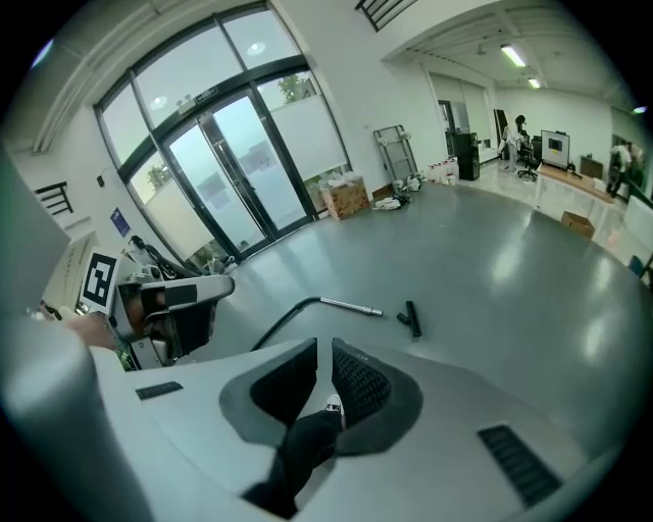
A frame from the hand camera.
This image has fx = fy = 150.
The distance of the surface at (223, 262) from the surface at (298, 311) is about 1.98 m.
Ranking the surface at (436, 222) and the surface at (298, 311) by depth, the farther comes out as the surface at (436, 222).
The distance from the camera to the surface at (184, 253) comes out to 2.13 m.
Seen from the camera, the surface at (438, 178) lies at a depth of 2.24 m.
